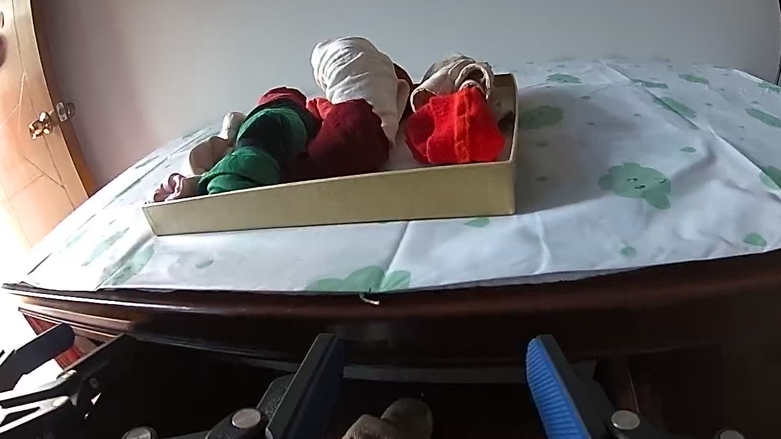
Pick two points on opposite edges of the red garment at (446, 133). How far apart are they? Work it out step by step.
Actual size ≈ 6.3 cm
Opposite edges: (408, 145), (495, 119)
Apparent size = √((495 - 408)² + (145 - 119)²) = 91 px
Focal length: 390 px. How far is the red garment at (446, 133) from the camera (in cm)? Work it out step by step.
Depth = focal length × actual size / apparent size = 390 × 6.3 / 91 = 27.0 cm
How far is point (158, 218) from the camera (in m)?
0.264
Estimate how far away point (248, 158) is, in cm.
24.5
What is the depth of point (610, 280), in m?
0.148
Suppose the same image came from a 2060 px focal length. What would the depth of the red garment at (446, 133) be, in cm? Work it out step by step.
Depth = focal length × actual size / apparent size = 2060 × 6.3 / 91 = 142.6 cm
